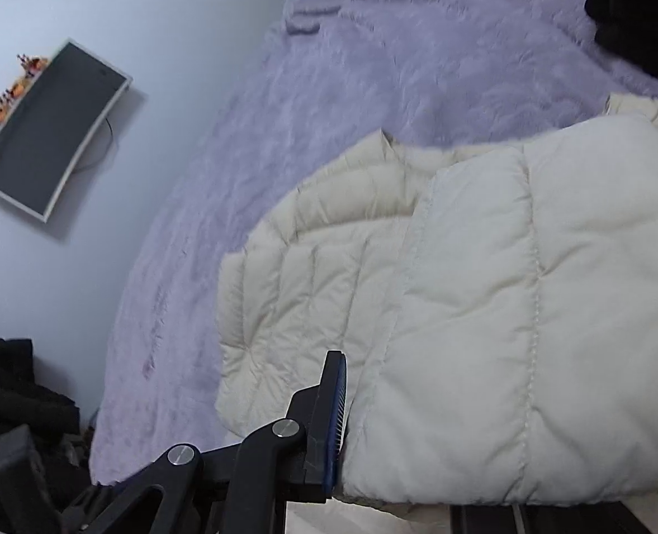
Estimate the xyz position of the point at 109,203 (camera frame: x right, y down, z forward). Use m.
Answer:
(-0.922, -0.266, 1.205)

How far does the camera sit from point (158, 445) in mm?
355

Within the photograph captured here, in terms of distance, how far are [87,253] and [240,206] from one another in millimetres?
1134

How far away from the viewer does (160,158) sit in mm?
1344

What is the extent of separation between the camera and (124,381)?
0.503 meters

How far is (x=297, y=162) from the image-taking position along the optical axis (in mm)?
382

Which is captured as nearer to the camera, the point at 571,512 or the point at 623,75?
the point at 571,512

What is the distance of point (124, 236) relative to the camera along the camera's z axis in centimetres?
125.5

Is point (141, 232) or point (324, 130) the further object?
point (141, 232)

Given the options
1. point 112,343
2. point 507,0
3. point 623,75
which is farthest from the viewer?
point 112,343

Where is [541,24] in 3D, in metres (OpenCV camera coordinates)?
(0.190, -0.232, 0.214)

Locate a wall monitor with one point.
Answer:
(50,128)

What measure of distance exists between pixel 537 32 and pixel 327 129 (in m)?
0.251

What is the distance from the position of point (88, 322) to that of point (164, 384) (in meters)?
1.099

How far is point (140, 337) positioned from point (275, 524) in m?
0.576

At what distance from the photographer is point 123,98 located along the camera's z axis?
3.897ft

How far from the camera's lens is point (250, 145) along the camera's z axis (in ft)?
1.721

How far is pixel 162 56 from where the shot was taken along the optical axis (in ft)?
4.212
